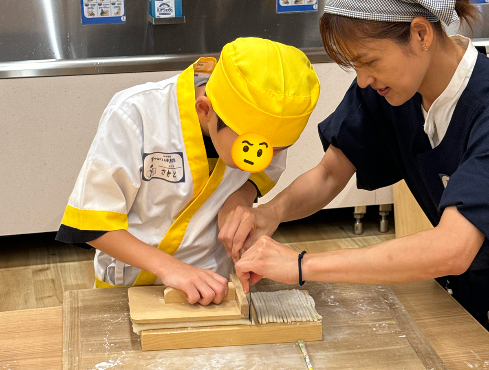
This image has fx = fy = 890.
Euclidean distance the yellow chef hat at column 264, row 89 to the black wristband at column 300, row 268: 0.3 meters.
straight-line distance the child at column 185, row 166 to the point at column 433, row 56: 0.5 meters.
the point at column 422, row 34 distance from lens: 1.6 meters.
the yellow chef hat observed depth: 1.6 meters.
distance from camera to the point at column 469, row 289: 1.9 meters.
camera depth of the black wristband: 1.6 meters.
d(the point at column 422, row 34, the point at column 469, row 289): 0.6 meters.
